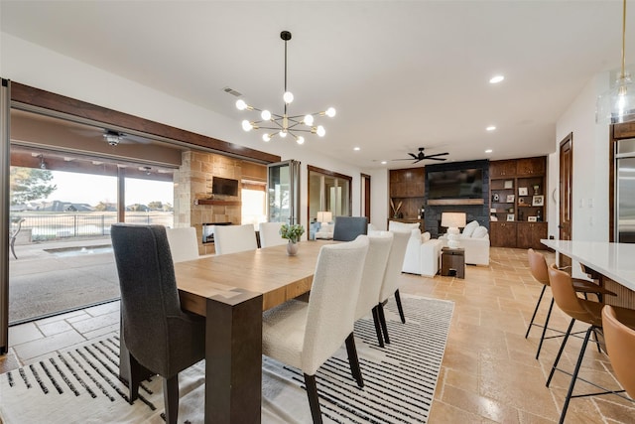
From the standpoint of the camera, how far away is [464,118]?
4277 millimetres

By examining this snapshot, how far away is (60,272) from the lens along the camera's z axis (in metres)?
4.61

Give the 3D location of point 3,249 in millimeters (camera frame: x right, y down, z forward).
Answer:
(-2525, 303, 2092)

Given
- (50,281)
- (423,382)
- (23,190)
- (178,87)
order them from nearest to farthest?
(423,382)
(178,87)
(50,281)
(23,190)

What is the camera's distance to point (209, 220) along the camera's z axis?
6348 mm

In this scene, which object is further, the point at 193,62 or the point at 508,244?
the point at 508,244

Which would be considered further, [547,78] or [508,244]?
[508,244]

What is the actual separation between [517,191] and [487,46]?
701 centimetres

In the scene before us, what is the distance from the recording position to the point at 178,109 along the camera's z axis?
11.7 ft

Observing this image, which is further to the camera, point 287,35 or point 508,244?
point 508,244

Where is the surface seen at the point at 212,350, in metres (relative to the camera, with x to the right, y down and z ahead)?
(-0.46, 0.60, 1.14)

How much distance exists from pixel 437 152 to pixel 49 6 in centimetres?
709

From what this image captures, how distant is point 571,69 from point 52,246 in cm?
1101

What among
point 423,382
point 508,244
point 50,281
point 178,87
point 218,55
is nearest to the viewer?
point 423,382

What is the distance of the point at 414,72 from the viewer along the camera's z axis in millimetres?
2830

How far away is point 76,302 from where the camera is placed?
317cm

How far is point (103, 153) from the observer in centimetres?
509

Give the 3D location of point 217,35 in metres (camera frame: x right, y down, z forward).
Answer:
(-0.86, -1.52, 2.24)

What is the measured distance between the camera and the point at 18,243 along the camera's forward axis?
6.37 meters

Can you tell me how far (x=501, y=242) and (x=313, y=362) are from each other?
856 centimetres

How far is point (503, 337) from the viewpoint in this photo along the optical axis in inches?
91.9

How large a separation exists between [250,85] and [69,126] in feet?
13.0

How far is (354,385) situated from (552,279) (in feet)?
4.53
